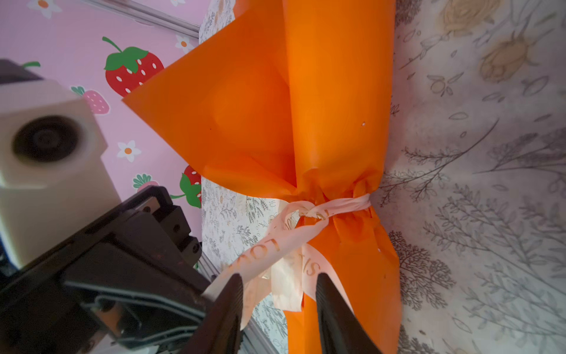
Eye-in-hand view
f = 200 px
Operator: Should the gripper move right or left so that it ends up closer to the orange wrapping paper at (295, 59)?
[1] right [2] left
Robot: 1
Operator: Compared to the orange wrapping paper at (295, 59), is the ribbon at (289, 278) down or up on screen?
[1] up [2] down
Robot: 2
